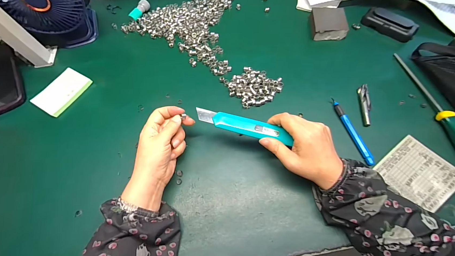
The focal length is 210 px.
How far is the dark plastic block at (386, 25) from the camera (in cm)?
45.7
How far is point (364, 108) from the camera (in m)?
0.37
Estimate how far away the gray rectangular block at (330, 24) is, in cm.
47.3
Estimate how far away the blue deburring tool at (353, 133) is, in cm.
35.6
